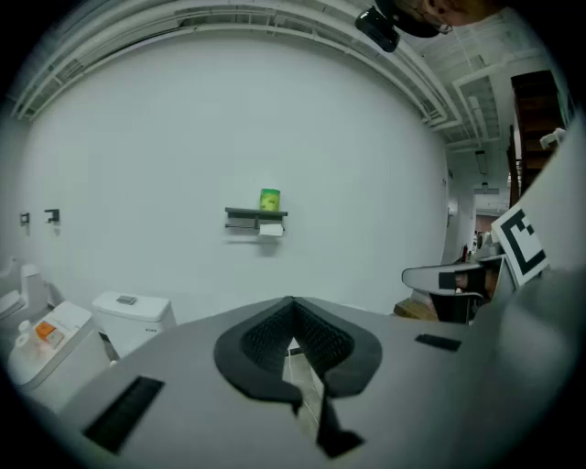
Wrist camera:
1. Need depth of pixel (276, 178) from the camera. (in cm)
71.4
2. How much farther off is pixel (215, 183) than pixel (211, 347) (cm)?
58.3
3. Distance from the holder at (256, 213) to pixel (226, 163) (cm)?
32.0
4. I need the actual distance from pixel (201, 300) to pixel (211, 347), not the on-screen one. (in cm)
88.5
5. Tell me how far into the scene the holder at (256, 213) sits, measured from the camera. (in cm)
62.8
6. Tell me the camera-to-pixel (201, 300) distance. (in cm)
68.7
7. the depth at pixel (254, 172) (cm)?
67.5
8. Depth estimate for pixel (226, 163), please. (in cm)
62.7
